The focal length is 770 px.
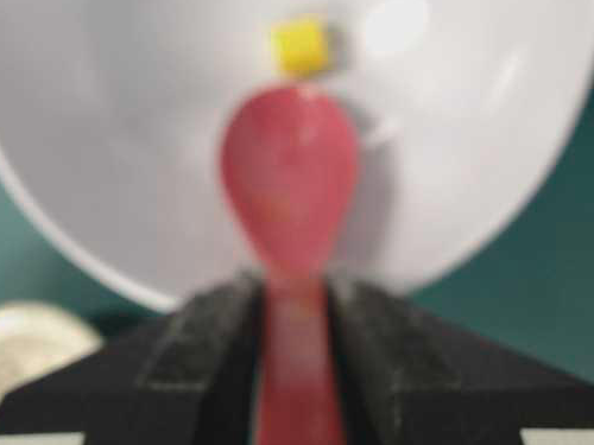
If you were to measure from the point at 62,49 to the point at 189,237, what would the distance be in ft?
0.200

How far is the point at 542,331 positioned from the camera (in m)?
0.237

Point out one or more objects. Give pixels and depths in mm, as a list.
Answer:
- block [301, 45]: 218 mm

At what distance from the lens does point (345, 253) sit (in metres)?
0.203

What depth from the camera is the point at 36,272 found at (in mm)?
257

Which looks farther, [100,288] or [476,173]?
[100,288]

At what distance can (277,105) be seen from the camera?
202 millimetres

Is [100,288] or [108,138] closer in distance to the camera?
[108,138]

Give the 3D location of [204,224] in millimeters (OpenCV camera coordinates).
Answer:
(-26, 1, 215)

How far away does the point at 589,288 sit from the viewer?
9.24 inches

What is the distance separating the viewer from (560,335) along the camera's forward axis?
0.236 m

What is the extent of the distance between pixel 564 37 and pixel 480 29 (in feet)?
0.104

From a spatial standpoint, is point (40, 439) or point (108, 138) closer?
point (40, 439)

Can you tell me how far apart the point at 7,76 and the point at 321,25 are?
90 millimetres

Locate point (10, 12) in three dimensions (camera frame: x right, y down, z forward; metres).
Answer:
(-0.072, -0.053, 0.195)

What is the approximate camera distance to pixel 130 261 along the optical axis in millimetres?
192

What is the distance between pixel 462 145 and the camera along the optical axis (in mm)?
212

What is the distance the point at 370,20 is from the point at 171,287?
0.328 ft
